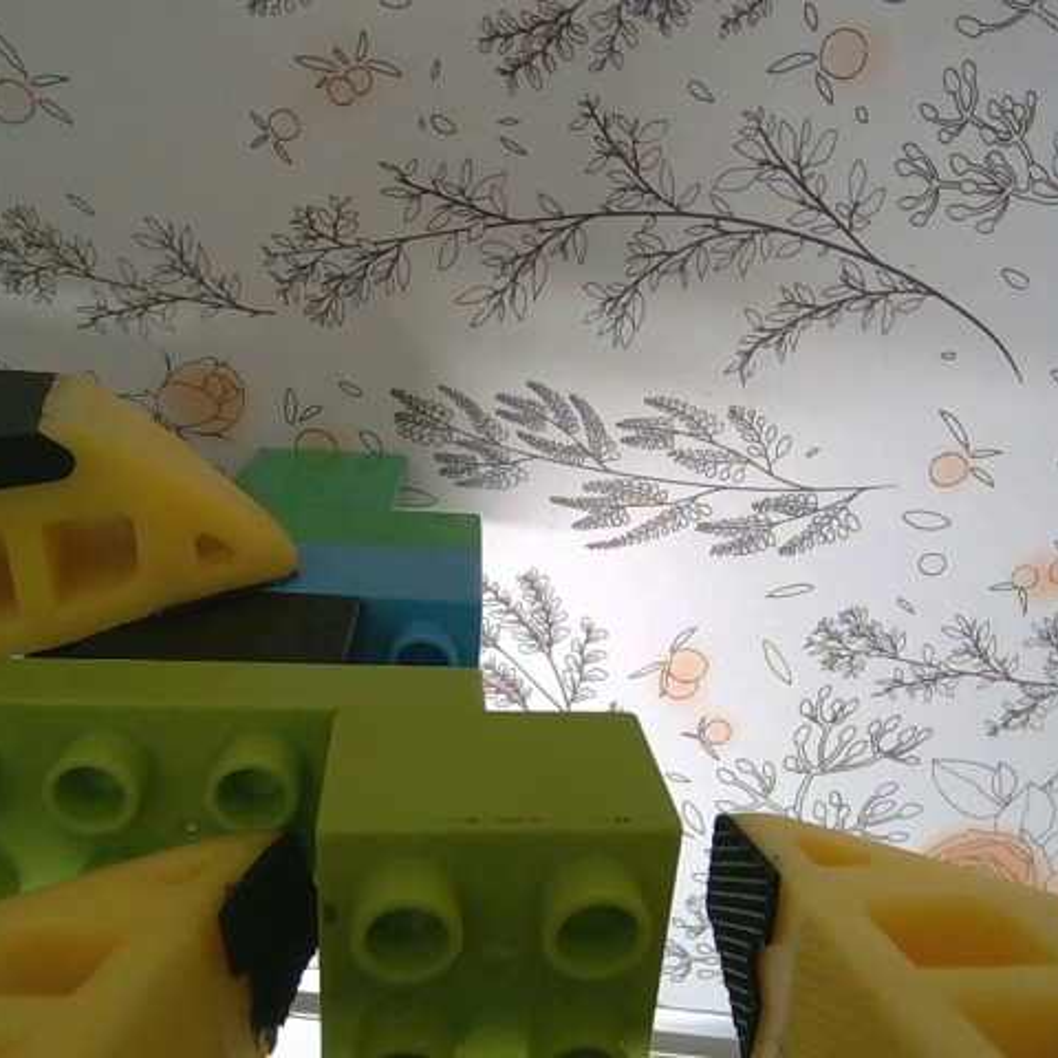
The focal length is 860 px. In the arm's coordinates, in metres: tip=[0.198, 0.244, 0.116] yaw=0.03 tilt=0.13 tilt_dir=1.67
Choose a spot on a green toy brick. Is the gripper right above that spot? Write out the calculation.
Green toy brick: at (499, 847)
Going straight down, the gripper lands at: (500, 856)
Error right in the picture ≈ 0.000 m
Error up in the picture ≈ 0.012 m
Picture right, in the arm's axes = (cos(yaw), sin(yaw)) = (cos(0.03), sin(0.03)) = (1.000, 0.030)
Picture up, in the arm's axes = (-sin(yaw), cos(yaw)) = (-0.030, 1.000)
Move = error right × picture right + error up × picture up = 0.000 × (1.000, 0.030) + 0.012 × (-0.030, 1.000) = (0.000, 0.012) m
Target = tip + move = (0.198, 0.244) + (0.000, 0.012) = (0.198, 0.256) m
Length of the move = √(0.000² + 0.012²) = 0.012 m
Lined up (within 0.02 m)? 0.012 < 0.02, so yes
